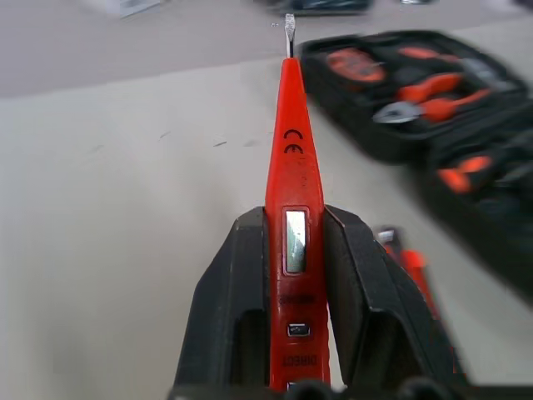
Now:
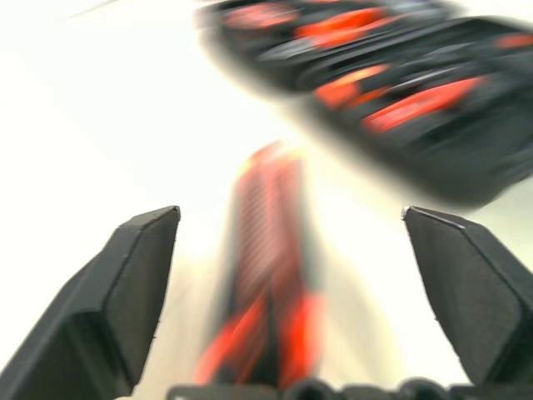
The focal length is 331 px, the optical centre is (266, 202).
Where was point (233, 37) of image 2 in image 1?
[340, 87]
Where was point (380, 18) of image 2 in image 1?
[468, 88]
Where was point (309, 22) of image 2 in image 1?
[406, 80]
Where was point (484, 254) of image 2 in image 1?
on the gripper
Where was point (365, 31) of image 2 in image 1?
[462, 104]
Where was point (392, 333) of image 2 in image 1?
out of view
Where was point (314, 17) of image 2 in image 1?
[409, 75]
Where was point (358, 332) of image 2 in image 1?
out of view
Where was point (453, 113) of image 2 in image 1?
out of view
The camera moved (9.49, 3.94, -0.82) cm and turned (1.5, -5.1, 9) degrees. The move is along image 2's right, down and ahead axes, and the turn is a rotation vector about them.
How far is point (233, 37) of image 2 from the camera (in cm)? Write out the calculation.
In image 1: (340, 87)
Lens distortion: small
Without the rotation = (340, 87) rotated by (-1.5, 5.1, -9) degrees = (352, 82)
Parallax in x = 352 - 233 = 119 px
Pixels from centre = 352 - 266 = 86 px
Depth = (focal length · move right - pixels from centre · move ahead) / parallax = (331 · 9.49 - 86 · (-0.82)) / 119 = (3141.19 - (-70.52)) / 119 = 3211.71 / 119 = 27.0 cm
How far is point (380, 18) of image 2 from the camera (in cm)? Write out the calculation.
In image 1: (468, 88)
Lens distortion: small
Without the rotation = (468, 88) rotated by (-1.5, 5.1, -9) degrees = (487, 57)
Parallax in x = 487 - 380 = 107 px
Pixels from centre = 487 - 266 = 221 px
Depth = (focal length · move right - pixels from centre · move ahead) / parallax = (331 · 9.49 - 221 · (-0.82)) / 107 = (3141.19 - (-181.22)) / 107 = 3322.41 / 107 = 31.1 cm
